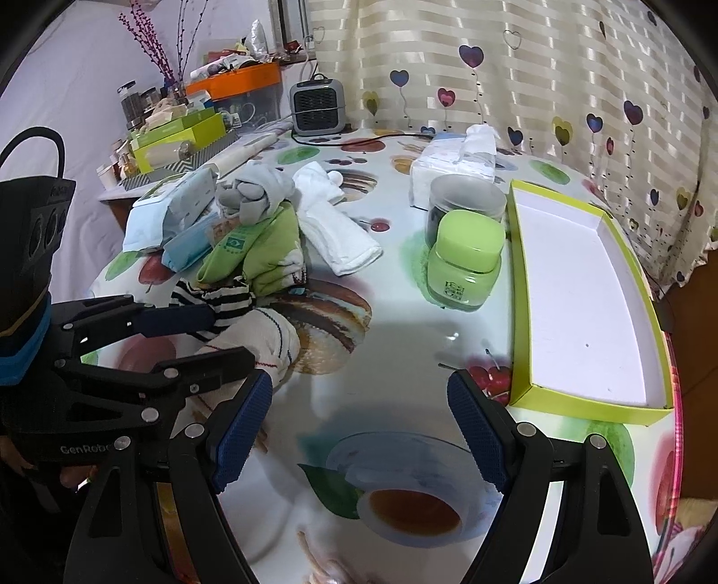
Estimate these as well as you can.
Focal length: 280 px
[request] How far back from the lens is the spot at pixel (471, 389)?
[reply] It's 9.2 centimetres away.
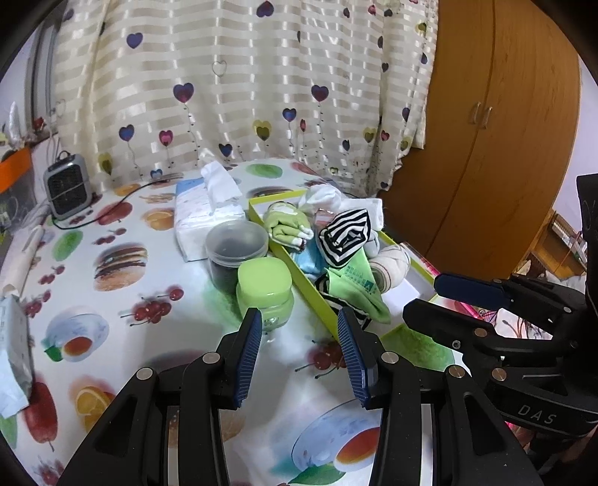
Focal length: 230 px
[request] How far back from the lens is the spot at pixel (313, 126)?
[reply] It's 75.1 centimetres away.
